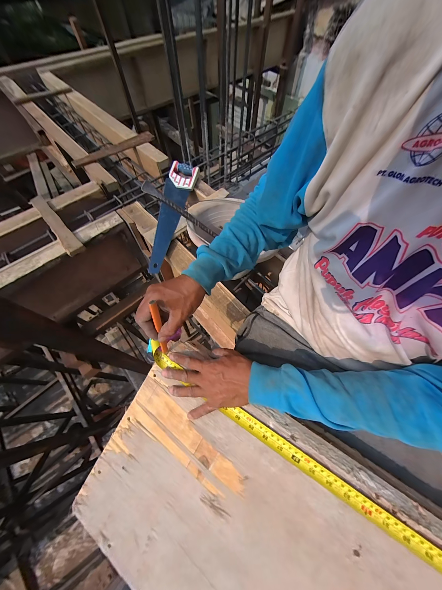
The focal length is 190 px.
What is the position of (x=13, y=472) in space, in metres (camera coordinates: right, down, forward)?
(-1.596, 1.365, 1.480)

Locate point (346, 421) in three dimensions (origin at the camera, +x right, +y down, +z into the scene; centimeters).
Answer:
(16.8, 16.9, 25.7)

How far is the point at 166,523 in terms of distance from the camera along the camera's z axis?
0.324 meters

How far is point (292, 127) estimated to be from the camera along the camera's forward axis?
0.727ft

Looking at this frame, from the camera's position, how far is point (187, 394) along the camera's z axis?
337 millimetres

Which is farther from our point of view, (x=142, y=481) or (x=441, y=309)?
(x=142, y=481)

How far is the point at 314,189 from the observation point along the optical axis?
21.4cm

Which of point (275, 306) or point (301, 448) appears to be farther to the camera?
point (275, 306)

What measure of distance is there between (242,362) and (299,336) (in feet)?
0.501

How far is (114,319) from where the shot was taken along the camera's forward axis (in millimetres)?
1000

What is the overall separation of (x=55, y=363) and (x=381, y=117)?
2.355 m

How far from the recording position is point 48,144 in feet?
5.656

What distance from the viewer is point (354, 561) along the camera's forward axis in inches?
10.35

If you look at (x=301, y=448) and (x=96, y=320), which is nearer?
(x=301, y=448)

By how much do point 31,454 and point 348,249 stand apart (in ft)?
5.430

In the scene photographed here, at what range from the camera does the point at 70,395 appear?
1786 mm

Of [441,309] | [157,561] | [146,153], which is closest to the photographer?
[441,309]

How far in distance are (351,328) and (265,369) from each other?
152mm

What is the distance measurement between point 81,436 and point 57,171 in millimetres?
1982

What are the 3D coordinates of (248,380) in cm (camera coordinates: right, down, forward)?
(4.5, 13.7, 31.0)

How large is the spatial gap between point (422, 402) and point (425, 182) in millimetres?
243

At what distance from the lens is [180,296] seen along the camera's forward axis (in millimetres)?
294

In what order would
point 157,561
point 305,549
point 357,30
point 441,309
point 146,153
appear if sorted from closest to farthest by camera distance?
point 357,30 < point 441,309 < point 305,549 < point 157,561 < point 146,153
